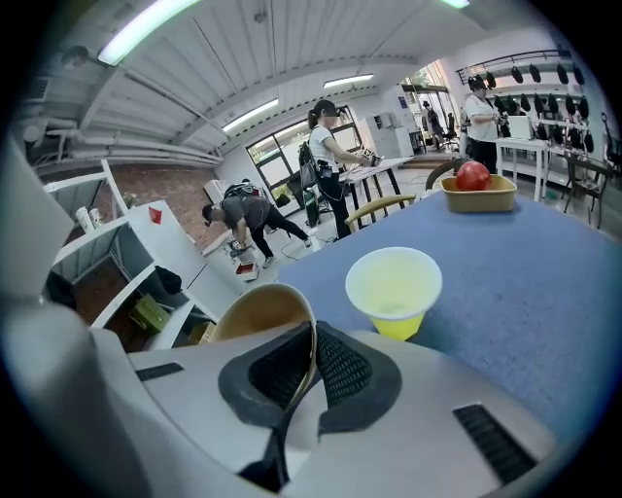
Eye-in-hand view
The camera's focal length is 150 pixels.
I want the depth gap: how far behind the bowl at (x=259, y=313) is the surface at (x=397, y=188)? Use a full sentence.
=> The surface at (x=397, y=188) is more remote from the camera than the bowl at (x=259, y=313) by 1.19 metres.
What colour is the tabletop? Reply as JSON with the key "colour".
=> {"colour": "blue"}
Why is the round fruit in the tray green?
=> The round fruit in the tray is red, not green.
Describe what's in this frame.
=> A gripper holds the rim of a tan cup or bowl beside a table with a pale yellow cup and a tray with a red fruit, while people work in the room behind.
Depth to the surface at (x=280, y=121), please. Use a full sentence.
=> Judging by eye, the surface at (x=280, y=121) is 3.32 metres from the camera.
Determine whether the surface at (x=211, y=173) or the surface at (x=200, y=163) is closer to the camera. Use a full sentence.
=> From the camera's viewpoint, the closer of the surface at (x=211, y=173) and the surface at (x=200, y=163) is the surface at (x=200, y=163).
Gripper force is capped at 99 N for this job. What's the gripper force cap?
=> The gripper force cap is 99 N.
